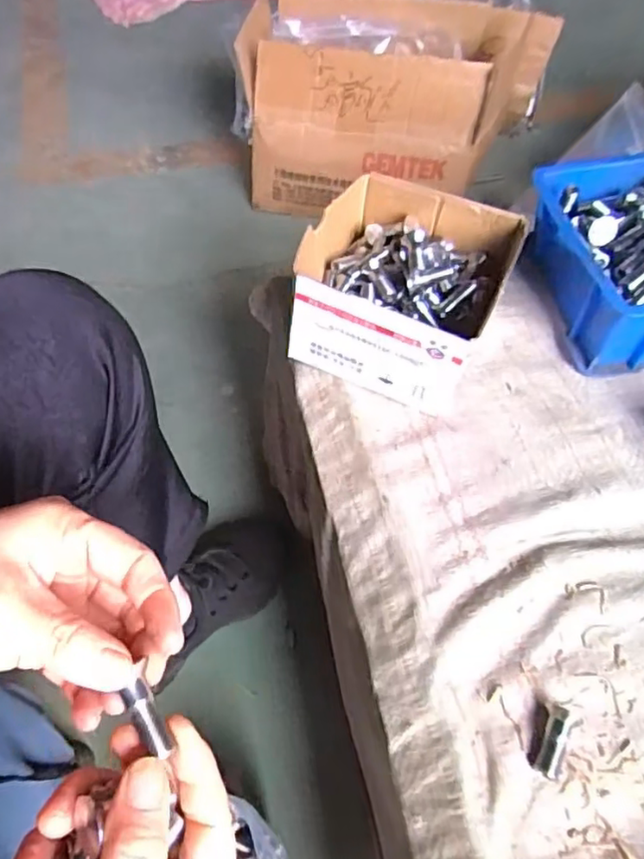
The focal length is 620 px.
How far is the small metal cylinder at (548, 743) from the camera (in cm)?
32.8
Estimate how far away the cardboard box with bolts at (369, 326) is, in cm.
48.5
